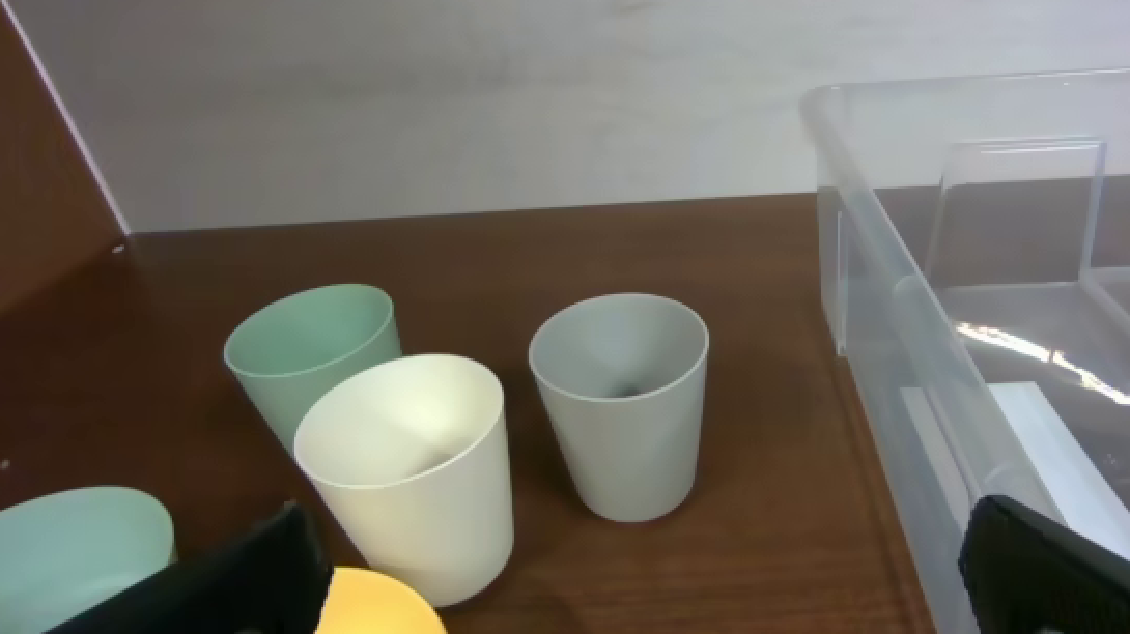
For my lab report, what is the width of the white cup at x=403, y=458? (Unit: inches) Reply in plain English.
Best guess: 2.6 in.
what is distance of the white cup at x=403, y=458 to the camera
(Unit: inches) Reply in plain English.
It's about 11.9 in away.
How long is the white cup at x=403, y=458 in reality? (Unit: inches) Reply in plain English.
That's around 4.0 in.
